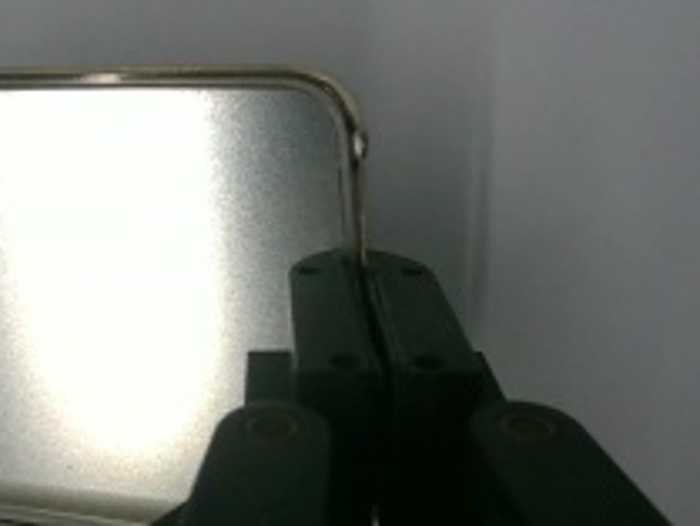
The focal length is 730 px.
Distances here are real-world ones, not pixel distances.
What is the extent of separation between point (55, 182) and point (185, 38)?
5.7 centimetres

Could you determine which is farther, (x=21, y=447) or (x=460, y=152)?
(x=460, y=152)

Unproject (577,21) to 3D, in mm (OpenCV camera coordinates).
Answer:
(38, -40, 125)

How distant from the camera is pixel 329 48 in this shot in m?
0.138

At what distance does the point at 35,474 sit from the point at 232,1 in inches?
3.73

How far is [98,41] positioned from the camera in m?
0.153

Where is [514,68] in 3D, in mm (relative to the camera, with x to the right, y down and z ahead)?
(28, -34, 128)

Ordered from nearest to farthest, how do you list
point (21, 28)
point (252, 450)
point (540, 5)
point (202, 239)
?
point (252, 450) → point (202, 239) → point (540, 5) → point (21, 28)

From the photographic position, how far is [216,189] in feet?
0.327

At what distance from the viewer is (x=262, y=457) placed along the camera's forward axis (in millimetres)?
64

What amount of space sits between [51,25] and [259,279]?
9.3cm

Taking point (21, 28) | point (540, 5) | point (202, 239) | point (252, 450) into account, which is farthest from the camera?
point (21, 28)

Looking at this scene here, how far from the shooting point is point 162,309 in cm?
10.5

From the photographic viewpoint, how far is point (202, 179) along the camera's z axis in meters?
0.099

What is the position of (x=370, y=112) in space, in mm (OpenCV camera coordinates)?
(3, -28, 137)

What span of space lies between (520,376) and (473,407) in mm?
63

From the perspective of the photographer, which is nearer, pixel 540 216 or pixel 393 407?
pixel 393 407

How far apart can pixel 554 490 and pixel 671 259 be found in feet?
0.247

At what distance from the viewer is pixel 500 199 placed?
0.132 meters

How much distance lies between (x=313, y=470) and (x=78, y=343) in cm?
5.9

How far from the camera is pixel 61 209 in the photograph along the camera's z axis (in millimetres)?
103

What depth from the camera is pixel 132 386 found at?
0.354ft

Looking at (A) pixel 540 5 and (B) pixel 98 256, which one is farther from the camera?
(A) pixel 540 5
